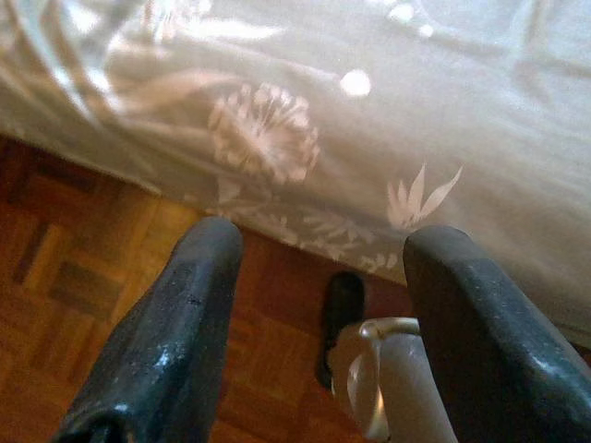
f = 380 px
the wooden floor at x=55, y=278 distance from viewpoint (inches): 27.6
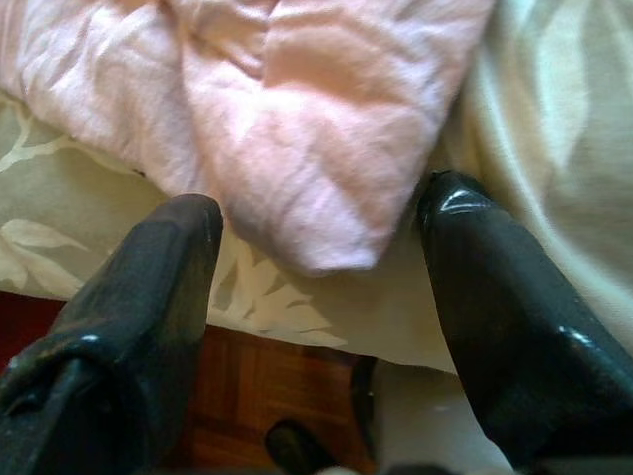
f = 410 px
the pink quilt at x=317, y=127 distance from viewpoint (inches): 3.2
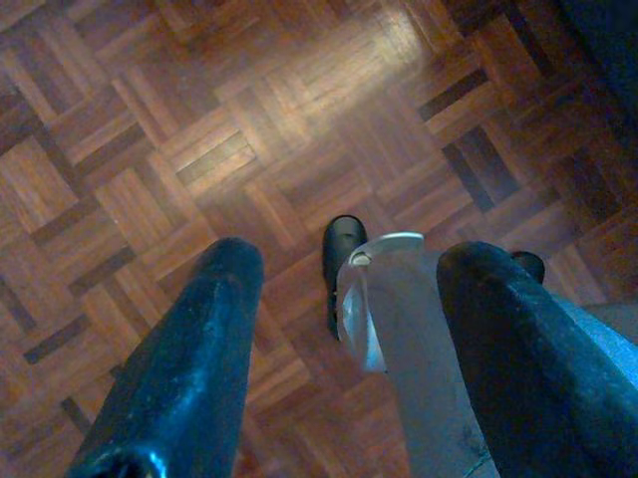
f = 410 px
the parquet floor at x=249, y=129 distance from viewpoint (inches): 25.0
